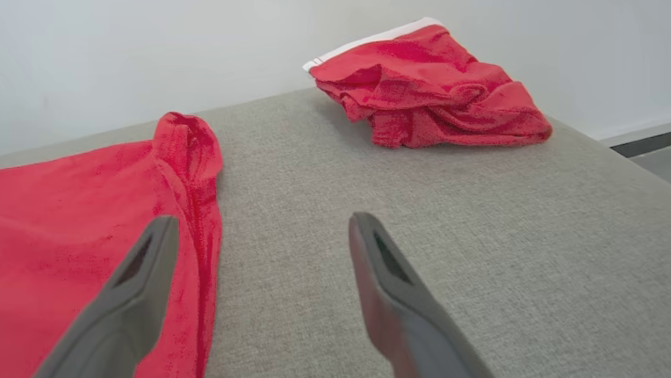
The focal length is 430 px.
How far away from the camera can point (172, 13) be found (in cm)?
54.4

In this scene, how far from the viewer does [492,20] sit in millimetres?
695

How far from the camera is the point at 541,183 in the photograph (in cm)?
30.8

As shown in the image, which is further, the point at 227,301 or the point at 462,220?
the point at 462,220

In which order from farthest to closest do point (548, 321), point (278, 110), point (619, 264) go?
point (278, 110) → point (619, 264) → point (548, 321)

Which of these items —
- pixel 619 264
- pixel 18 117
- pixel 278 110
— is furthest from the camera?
pixel 18 117

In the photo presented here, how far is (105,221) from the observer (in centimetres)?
25.4

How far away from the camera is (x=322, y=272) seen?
234 mm

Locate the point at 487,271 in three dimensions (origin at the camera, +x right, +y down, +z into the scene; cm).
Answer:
(8.0, 4.4, 23.7)

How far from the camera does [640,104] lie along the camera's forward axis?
87.5cm

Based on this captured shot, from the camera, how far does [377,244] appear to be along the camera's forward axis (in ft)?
0.34

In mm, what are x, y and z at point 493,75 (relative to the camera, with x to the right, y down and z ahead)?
(125, -91, 369)

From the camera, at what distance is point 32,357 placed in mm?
177

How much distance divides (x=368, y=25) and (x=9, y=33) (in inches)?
18.61

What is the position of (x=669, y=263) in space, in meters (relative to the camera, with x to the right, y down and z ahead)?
(0.179, 0.040, 0.248)

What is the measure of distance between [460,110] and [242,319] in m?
0.21

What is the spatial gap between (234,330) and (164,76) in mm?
472

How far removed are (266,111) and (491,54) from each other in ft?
1.46

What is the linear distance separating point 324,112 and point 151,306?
35.2cm

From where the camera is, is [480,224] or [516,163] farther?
[516,163]

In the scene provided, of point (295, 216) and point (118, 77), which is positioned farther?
point (118, 77)

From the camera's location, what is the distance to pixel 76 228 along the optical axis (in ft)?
0.82

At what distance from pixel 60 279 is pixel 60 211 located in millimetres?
69
